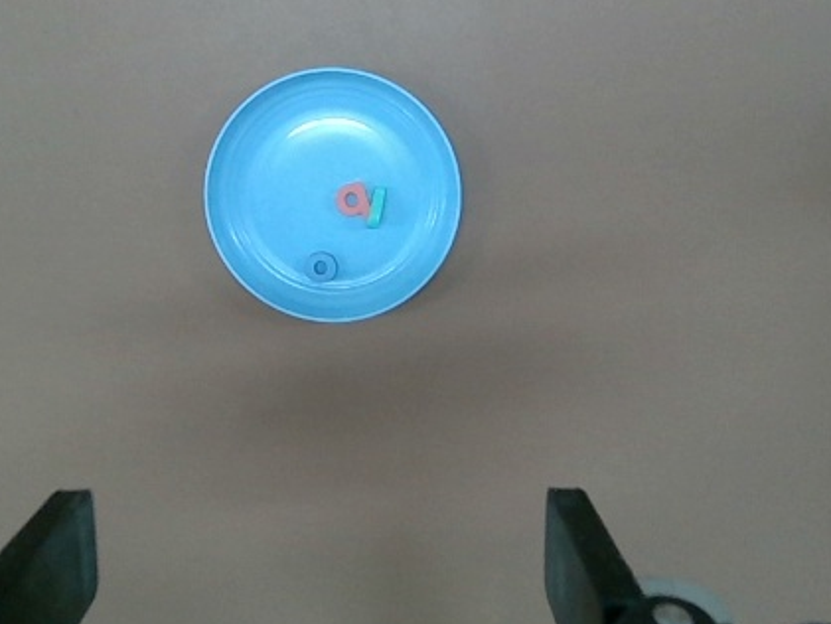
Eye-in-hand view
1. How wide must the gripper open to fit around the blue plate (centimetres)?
20 cm
